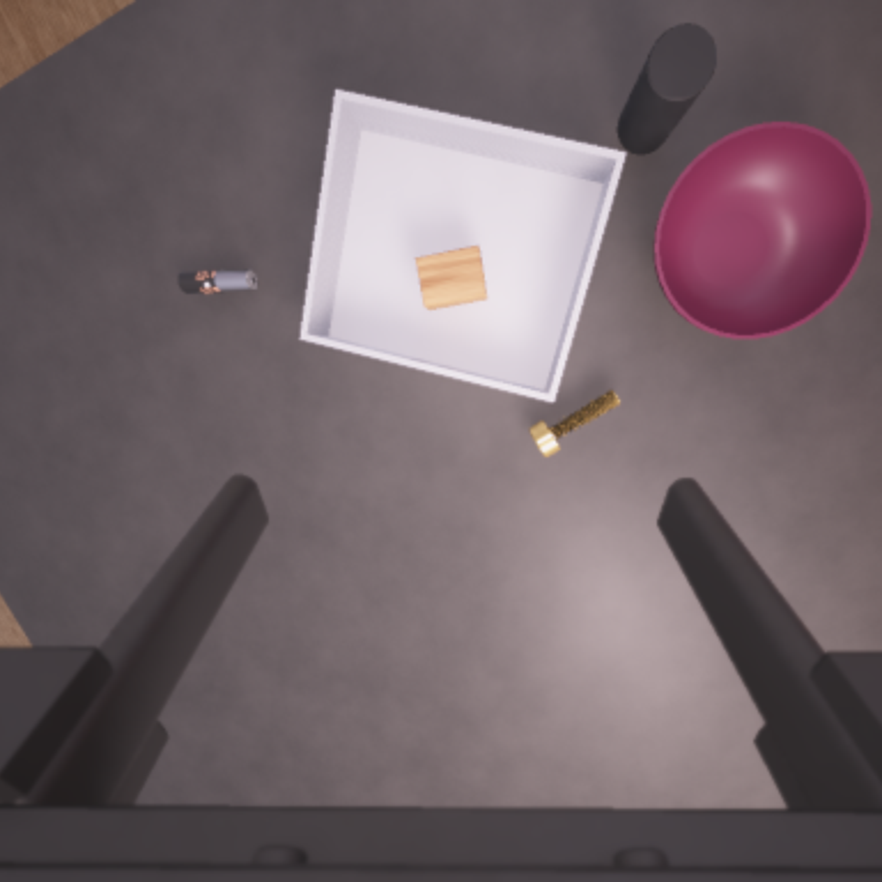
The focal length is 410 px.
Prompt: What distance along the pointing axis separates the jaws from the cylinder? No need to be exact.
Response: 26 centimeters

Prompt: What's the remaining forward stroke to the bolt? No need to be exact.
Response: 23 centimeters

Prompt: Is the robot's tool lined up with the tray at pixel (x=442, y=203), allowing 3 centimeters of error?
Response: no

